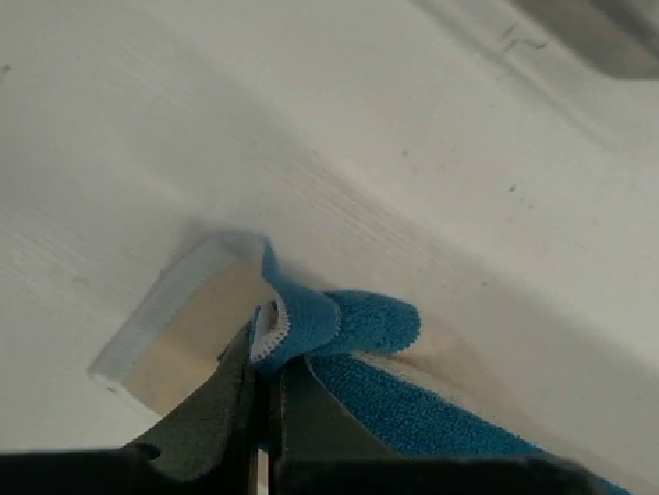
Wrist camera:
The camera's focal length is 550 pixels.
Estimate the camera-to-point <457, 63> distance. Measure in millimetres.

331 mm

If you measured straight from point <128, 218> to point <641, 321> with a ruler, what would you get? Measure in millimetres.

355 mm

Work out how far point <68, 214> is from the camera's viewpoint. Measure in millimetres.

285 mm

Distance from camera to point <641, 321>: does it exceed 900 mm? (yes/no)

no

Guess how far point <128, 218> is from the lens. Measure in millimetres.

293 mm

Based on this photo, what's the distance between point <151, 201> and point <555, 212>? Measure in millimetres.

256 mm

